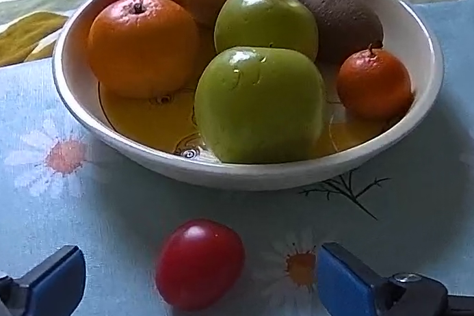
> Report the depth value at the red cherry tomato. (in centimeters)
About 17.4 centimetres
> Would you mind estimating how wide the red cherry tomato is (centimeters)?
About 3.5 centimetres
> What's the distance to the white bowl from the camera position (centimeters)?
About 20.7 centimetres
> What is the Euclidean distance between the white bowl located at (x=421, y=103) and the red cherry tomato located at (x=200, y=264) (centimeters)?
About 11.7 centimetres
